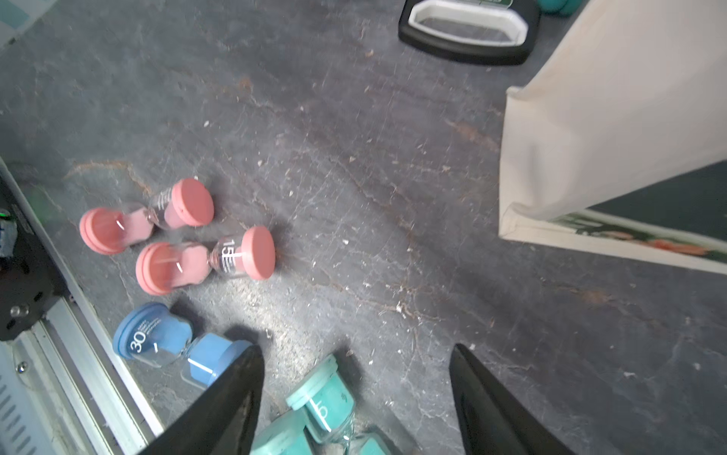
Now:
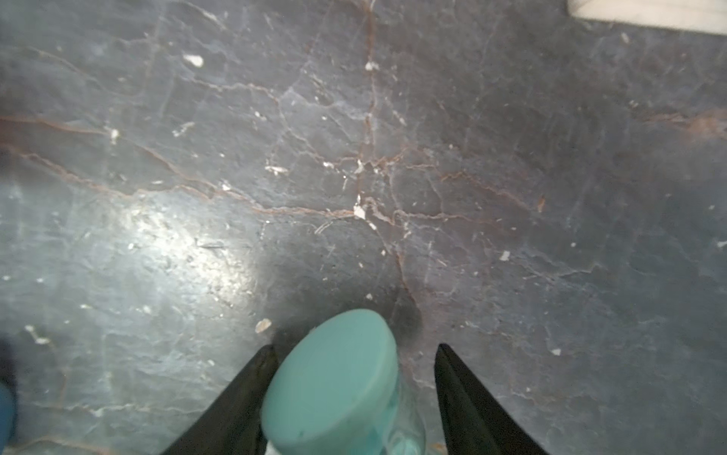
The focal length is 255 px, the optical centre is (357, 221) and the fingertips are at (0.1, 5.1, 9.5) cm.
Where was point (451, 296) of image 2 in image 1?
[442, 362]
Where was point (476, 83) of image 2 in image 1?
[455, 261]
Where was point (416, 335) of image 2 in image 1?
[421, 380]
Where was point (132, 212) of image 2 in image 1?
[312, 292]
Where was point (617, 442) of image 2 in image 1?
out of view
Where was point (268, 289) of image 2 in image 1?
[355, 335]
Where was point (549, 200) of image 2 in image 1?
[497, 321]
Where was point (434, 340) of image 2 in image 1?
[431, 386]
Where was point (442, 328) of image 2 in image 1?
[436, 380]
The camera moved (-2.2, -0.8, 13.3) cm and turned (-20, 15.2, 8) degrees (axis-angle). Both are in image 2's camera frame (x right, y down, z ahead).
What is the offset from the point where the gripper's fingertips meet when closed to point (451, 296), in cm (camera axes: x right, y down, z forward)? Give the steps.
Same point in image 1: (442, 362)
Lens distortion: small
With the camera's turn undone = (442, 362) rotated by (20, -15.2, -8) degrees = (376, 250)
Disparity in x = 376 - 451 = -75 px
Pixels from centre = 376 - 357 = 19 px
Depth = (focal length × move right - pixels from centre × move ahead) / disparity = (255 × (-2.2) - 19 × 13.3) / (-75) = (-561 - 252.7) / (-75) = -813.7 / (-75) = 10.8 cm
Right of the camera ≈ 4.0 cm
Down from the camera ≈ 3.0 cm
From the fingertips = (right, down, depth) - fingertips = (4.0, 3.0, 10.8) - (0.1, 5.1, 9.5) = (3.9, -2.1, 1.3) cm
Between the fingers? no
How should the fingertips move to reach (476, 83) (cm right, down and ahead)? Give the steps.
Same point in image 1: (455, 261)
Lens distortion: small
With the camera's turn undone = (455, 261) rotated by (20, -15.2, -8) degrees = (382, 162)
Disparity in x = 382 - 476 = -94 px
Pixels from centre = 382 - 357 = 25 px
Depth = (focal length × move right - pixels from centre × move ahead) / disparity = (255 × (-2.2) - 25 × 13.3) / (-94) = (-561 - 332.5) / (-94) = -893.5 / (-94) = 9.5 cm
Right of the camera ≈ 4.4 cm
Down from the camera ≈ -4.8 cm
From the fingertips = (right, down, depth) - fingertips = (4.4, -4.8, 9.5) - (0.1, 5.1, 9.5) = (4.3, -9.9, 0.0) cm
Between the fingers? no
